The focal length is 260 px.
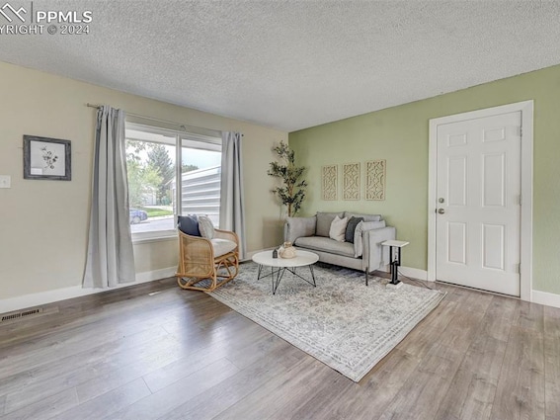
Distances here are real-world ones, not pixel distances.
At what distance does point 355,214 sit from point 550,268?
7.53ft

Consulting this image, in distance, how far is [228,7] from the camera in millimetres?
1870

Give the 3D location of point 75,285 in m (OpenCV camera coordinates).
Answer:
(-2.38, 0.88, 3.07)

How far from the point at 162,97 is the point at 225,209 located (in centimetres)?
184

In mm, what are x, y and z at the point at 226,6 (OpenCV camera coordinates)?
(-380, -1452, 1861)

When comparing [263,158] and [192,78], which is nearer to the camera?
[192,78]

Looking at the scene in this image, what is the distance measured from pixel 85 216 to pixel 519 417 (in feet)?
13.5

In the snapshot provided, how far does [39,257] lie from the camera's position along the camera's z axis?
2.85 m

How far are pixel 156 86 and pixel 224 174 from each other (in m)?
1.57

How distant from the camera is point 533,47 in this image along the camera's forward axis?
2.33 meters

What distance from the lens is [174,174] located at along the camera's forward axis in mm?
3897

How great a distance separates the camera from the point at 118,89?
10.8ft

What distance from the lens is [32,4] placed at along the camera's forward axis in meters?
1.87

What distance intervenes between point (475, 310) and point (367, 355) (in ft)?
5.02

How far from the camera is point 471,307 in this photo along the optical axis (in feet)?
8.73

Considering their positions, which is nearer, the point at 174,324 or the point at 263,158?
the point at 174,324

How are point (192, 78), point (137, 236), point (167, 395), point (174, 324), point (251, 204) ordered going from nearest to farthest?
point (167, 395) → point (174, 324) → point (192, 78) → point (137, 236) → point (251, 204)

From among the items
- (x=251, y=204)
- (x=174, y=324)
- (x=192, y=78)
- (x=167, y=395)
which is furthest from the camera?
(x=251, y=204)

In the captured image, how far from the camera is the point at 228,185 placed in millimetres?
4328

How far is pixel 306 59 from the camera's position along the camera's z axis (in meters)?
2.57

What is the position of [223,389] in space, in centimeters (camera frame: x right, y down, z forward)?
(-34, 107, 156)

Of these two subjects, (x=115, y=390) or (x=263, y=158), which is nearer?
(x=115, y=390)

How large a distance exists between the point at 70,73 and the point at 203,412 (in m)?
3.53
